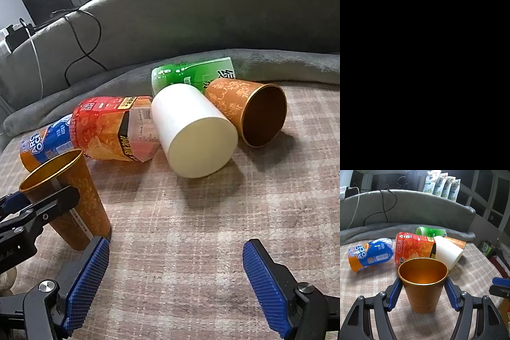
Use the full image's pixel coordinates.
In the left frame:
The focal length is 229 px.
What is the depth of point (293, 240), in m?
0.17
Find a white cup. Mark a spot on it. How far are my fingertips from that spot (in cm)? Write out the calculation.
Where the fingertips would meet: pixel (175, 245), depth ≈ 12.9 cm
White cup: pixel (194, 133), depth ≈ 20.1 cm
Forward = object depth - fingertip depth = 20.1 - 12.9 = 7.2 cm
Right of the fingertips ≈ 1.8 cm
Down from the fingertips ≈ -8.1 cm
Straight-line distance = sqrt(forward^2 + right^2 + down^2) = sqrt(7.2^2 + 1.8^2 + (-8.1)^2) = 11.0 cm
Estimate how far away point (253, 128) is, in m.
0.26
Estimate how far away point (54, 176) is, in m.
0.17
